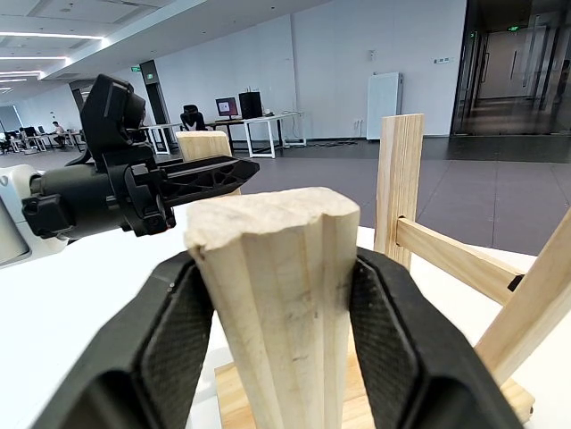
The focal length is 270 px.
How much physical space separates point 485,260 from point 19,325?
55.0 cm

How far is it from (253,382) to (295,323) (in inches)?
1.14

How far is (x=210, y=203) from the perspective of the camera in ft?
0.294

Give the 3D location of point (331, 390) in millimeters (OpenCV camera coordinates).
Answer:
(19, 64, 109)

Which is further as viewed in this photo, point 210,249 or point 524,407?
point 524,407

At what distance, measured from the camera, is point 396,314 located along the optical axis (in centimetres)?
6.2

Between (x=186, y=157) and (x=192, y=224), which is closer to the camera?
(x=192, y=224)

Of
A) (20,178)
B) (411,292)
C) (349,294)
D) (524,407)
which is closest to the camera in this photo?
(411,292)

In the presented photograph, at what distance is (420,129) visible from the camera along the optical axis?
19.3 cm

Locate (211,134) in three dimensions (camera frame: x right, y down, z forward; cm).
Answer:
(-5.7, -7.5, 21.0)

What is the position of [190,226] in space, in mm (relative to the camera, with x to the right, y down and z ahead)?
(-26, -1, 76)

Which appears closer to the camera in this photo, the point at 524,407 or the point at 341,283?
the point at 341,283

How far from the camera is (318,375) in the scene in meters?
0.102

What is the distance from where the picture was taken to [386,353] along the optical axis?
2.48 inches

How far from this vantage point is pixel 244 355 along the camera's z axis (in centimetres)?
8.7

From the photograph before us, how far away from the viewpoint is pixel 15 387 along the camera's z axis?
11.11 inches

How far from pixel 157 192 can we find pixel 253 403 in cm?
13.5

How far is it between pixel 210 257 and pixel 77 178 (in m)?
0.152

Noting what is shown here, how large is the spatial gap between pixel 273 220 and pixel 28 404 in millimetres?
362

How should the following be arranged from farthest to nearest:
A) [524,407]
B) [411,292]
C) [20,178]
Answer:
[524,407], [20,178], [411,292]

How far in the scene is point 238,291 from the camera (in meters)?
0.075

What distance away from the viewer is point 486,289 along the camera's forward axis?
0.163m
